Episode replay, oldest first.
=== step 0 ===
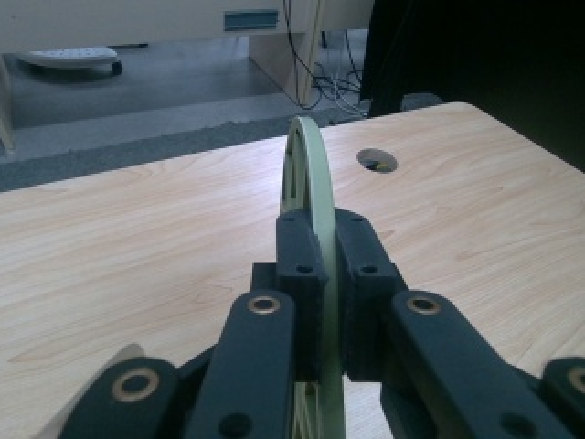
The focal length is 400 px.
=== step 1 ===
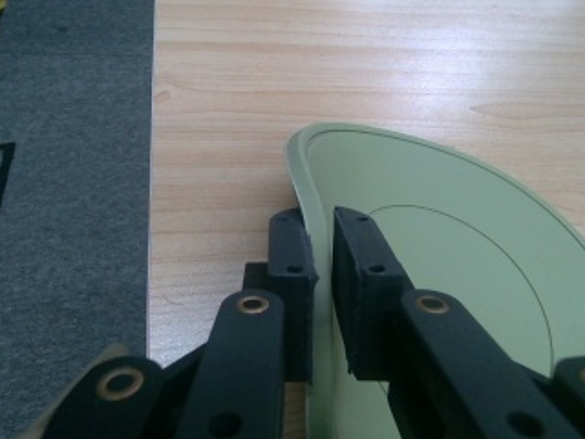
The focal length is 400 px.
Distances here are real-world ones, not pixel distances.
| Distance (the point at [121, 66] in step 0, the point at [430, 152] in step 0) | 171 centimetres |
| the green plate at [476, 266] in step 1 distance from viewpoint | 16 centimetres |
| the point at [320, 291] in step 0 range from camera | 8 centimetres |
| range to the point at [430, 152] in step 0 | 51 centimetres |
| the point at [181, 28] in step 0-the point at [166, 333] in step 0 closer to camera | The point at [166, 333] in step 0 |
